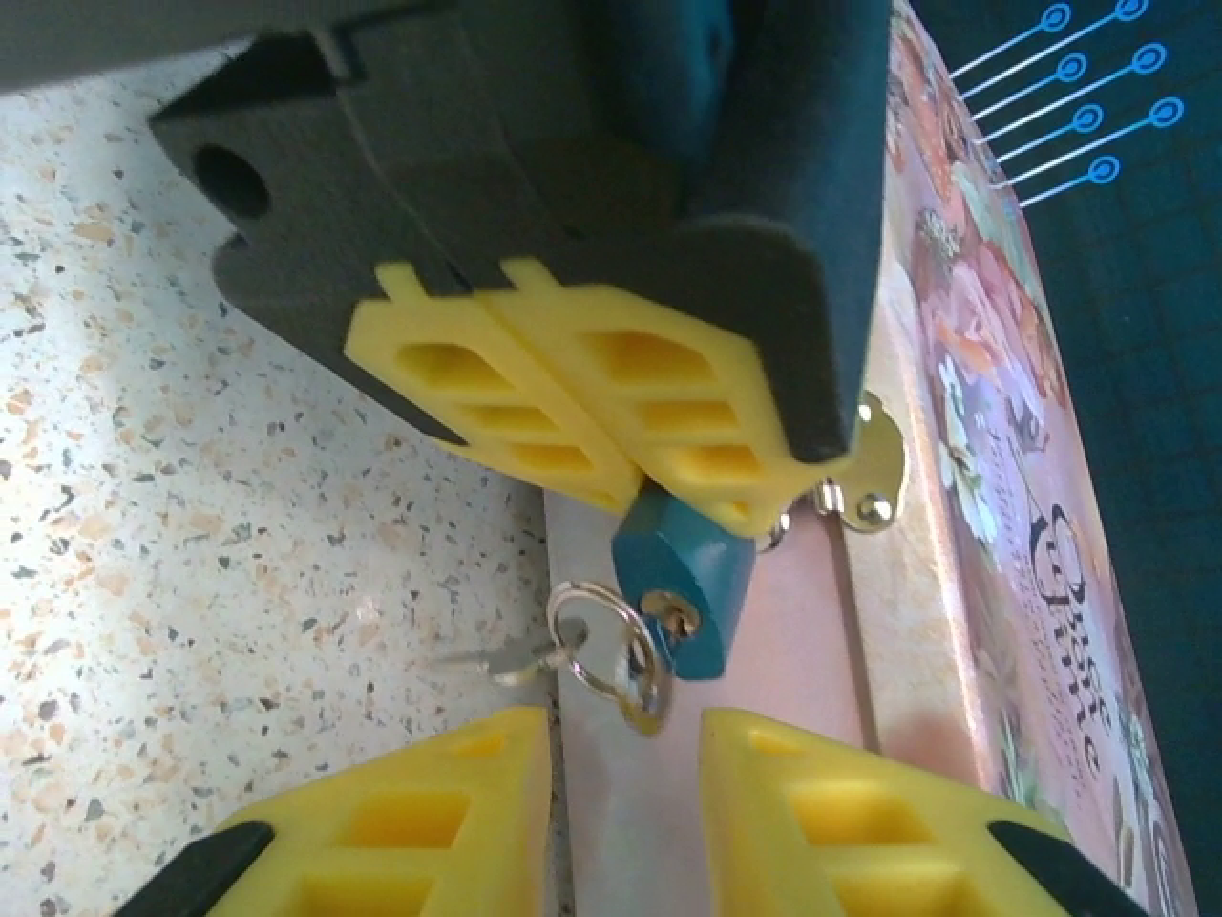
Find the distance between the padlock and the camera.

9.1 centimeters

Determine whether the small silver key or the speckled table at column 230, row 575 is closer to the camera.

the speckled table

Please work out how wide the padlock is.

1.9 centimeters

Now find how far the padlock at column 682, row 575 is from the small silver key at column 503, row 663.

8.4 centimeters

